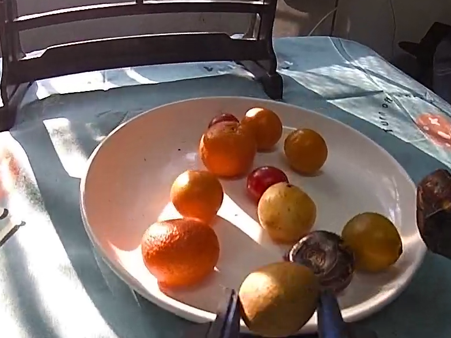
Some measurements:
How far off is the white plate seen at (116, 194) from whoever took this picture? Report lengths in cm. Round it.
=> approximately 24 centimetres
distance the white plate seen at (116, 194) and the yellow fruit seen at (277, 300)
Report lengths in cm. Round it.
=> approximately 18 centimetres
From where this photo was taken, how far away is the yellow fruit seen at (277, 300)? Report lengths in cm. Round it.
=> approximately 11 centimetres
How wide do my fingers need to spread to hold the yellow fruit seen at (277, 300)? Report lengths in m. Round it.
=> approximately 0.03 metres
